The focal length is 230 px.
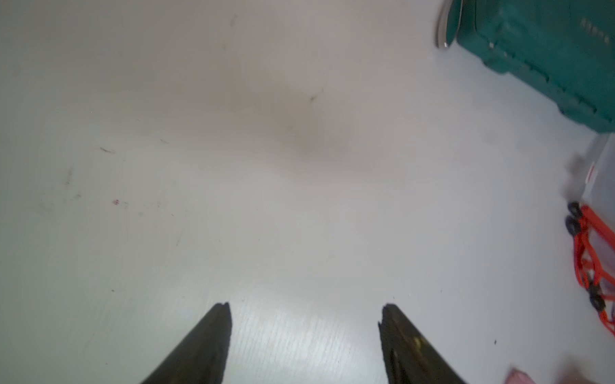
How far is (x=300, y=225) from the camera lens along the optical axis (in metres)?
0.221

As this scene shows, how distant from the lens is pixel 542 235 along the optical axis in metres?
0.279

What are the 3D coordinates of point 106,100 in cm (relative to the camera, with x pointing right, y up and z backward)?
(-16.8, 7.2, -18.7)

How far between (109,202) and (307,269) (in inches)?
7.05

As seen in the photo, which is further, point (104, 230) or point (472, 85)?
point (472, 85)

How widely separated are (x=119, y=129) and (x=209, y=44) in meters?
0.104

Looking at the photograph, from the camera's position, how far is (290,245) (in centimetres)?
21.9

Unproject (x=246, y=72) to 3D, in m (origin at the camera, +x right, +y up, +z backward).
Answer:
(-0.056, 0.104, -0.208)

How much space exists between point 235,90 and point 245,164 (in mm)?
64

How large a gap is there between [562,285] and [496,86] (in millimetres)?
243

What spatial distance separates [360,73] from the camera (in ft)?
0.752

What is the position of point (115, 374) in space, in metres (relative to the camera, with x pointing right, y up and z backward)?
(-0.160, -0.142, -0.193)

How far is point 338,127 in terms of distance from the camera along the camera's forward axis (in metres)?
0.226

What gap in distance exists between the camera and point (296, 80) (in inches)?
8.54

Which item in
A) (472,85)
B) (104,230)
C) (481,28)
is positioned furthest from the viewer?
(472,85)

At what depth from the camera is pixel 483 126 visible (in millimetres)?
260

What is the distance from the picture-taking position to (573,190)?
0.288 m

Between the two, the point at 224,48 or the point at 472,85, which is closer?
the point at 224,48

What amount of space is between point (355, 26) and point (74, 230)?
30.6 cm

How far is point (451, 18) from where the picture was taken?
0.236 m

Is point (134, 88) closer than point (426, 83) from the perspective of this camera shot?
Yes

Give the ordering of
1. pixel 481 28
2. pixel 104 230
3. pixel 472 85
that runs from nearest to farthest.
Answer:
1. pixel 104 230
2. pixel 481 28
3. pixel 472 85

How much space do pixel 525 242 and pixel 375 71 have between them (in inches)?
10.19
